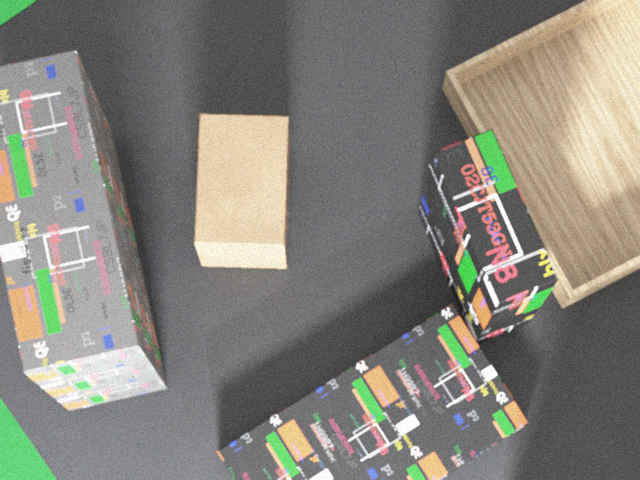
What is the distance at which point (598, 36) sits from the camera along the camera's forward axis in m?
1.408

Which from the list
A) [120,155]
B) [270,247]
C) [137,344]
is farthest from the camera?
[120,155]

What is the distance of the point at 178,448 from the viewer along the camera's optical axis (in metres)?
1.362

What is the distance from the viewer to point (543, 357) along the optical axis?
1372 millimetres

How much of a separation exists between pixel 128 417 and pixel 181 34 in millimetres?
259

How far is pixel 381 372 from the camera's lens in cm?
133.6

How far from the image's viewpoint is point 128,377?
1274mm

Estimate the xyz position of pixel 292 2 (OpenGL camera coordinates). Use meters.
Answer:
(-0.019, 0.160, -1.416)

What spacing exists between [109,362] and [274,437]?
172 mm

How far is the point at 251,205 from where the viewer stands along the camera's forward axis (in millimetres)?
1303

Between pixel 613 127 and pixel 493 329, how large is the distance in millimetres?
174

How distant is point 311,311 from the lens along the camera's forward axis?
4.521 feet

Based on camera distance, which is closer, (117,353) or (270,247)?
(117,353)

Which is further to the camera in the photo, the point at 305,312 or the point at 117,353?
the point at 305,312

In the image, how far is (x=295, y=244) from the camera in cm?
138.6

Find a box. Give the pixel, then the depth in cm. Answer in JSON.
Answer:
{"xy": [388, 414], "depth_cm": 133.1}

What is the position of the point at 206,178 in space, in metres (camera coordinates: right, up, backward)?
(-0.071, 0.038, -1.306)

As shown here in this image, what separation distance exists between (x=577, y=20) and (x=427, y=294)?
0.208 meters
